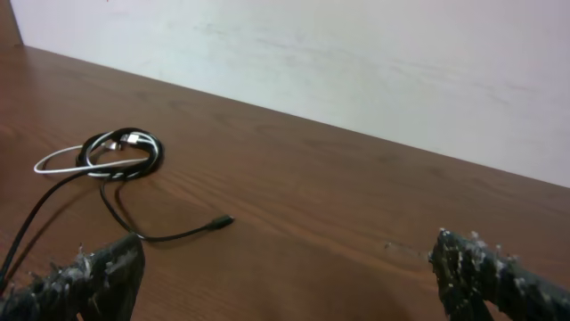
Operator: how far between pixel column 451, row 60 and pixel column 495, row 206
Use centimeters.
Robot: About 25.5 centimeters.
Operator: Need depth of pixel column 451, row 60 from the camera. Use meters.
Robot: Maybe 0.501 meters.
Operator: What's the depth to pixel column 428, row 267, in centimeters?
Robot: It's 32.5 centimeters away.
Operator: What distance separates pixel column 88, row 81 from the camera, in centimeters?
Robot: It's 66.3 centimeters away.
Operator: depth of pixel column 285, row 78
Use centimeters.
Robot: That's 61.9 centimeters.
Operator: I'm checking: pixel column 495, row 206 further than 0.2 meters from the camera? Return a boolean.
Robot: True
